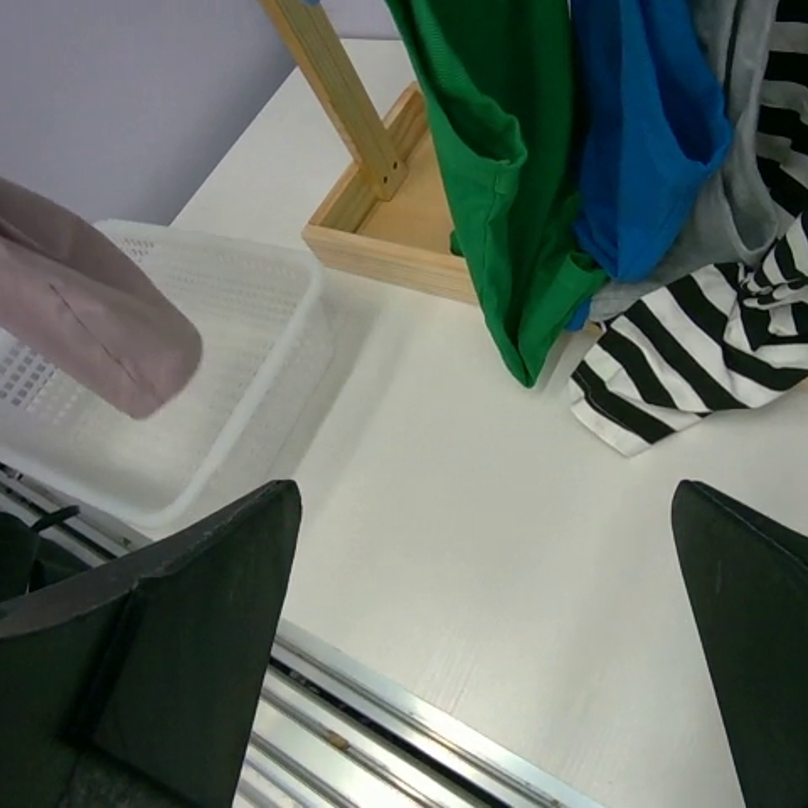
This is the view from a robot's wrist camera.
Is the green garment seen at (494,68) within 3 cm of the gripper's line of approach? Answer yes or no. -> no
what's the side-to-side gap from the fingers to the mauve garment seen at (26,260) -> Maybe 28.3 cm left.
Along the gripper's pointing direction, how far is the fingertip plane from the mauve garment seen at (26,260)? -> 24.8 cm along the approach axis.
